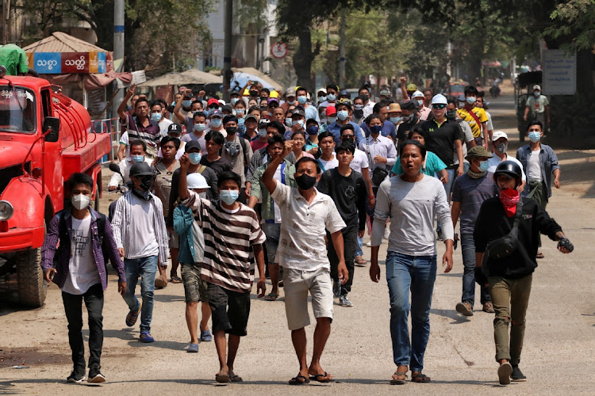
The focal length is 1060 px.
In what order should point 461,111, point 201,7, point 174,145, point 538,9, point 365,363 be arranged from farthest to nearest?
point 201,7
point 538,9
point 461,111
point 174,145
point 365,363

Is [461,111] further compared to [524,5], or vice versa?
[524,5]

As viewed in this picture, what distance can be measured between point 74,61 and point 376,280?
18.7 metres

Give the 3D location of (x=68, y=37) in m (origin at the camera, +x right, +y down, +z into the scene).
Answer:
(-5.92, -4.15, 27.34)

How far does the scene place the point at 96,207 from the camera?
50.2 ft

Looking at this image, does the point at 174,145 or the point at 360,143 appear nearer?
the point at 174,145

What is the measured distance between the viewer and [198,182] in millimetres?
9977

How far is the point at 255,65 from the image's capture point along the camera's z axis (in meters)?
71.8

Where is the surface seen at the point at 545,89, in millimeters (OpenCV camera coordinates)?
(7028, -3070, 29984)

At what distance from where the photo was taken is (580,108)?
30.3m

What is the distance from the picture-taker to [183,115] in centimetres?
2039

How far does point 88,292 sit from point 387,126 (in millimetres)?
9362

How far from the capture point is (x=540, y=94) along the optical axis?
103ft

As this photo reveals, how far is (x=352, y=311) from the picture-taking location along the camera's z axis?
1112 centimetres

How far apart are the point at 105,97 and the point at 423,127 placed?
15.8 meters

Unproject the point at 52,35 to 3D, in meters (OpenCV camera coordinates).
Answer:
(-6.33, -4.22, 27.38)

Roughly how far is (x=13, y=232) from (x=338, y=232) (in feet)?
11.7

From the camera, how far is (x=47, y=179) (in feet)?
38.1

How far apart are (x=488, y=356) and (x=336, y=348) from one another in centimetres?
136

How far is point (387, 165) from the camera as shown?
14.8m

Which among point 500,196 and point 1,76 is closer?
point 500,196

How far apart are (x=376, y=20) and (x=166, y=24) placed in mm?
31411

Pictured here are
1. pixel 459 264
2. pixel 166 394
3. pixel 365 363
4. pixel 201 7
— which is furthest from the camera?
pixel 201 7
